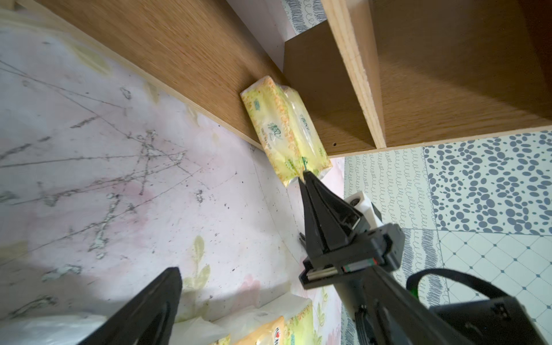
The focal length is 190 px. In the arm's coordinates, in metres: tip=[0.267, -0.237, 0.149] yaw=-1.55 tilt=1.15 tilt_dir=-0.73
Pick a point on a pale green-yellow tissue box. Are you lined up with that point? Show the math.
Pale green-yellow tissue box: pixel (283, 134)
Spot straight below the gripper: (143, 255)
Offset right in the image: about 0.096 m
Offset up in the image: about 0.119 m
Image right, in the arm's axes = (cos(yaw), sin(yaw)) = (cos(-1.55), sin(-1.55)) = (0.021, -1.000)
Image up, in the arm's axes = (-sin(yaw), cos(yaw)) = (1.000, 0.021)
Move = offset right * image right + offset up * image up = 0.096 * (0.021, -1.000) + 0.119 * (1.000, 0.021) = (0.121, -0.094) m
New position = tip + move = (0.267, -0.237) + (0.121, -0.094) = (0.388, -0.331) m
Length of the move = sqrt(0.121^2 + (-0.094)^2) = 0.153 m
Lined up (within 0.02 m)? 0.153 >= 0.02, so no
